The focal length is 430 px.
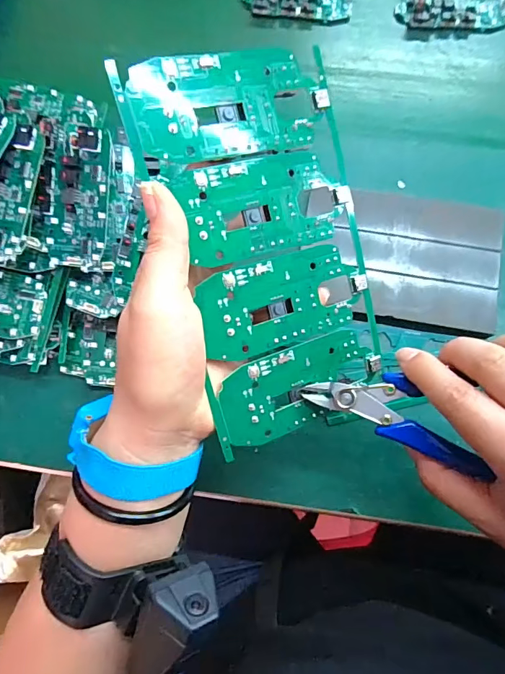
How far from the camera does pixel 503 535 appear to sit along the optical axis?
0.625 ft

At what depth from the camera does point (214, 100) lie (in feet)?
0.678

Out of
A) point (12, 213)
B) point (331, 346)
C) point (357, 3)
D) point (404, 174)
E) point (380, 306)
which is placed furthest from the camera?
point (357, 3)

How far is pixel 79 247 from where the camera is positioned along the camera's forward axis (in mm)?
292

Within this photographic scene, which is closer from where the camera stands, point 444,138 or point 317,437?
point 317,437

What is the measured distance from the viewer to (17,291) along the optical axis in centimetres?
29.8

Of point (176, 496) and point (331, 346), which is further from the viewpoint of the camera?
point (331, 346)

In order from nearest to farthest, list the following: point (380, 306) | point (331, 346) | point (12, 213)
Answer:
point (331, 346) → point (12, 213) → point (380, 306)

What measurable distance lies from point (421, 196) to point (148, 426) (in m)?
0.277

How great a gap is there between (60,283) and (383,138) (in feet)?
0.920

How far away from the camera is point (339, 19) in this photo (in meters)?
0.397

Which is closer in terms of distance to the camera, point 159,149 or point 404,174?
point 159,149

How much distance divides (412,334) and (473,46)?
0.899ft

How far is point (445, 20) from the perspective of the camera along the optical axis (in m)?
0.384

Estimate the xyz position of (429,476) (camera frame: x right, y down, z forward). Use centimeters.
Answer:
(9.3, 7.3, 21.7)

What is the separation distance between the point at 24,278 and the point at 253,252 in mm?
179

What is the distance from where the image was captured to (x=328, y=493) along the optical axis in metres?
0.296

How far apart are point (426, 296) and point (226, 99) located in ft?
0.637

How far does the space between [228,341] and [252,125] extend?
10.6cm

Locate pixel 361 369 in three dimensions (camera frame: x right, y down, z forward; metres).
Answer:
(0.064, 0.020, 0.249)

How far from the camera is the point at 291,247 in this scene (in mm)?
226

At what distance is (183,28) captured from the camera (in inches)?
16.21

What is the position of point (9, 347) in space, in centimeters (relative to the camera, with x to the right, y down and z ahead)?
(-16.9, 0.8, 30.0)
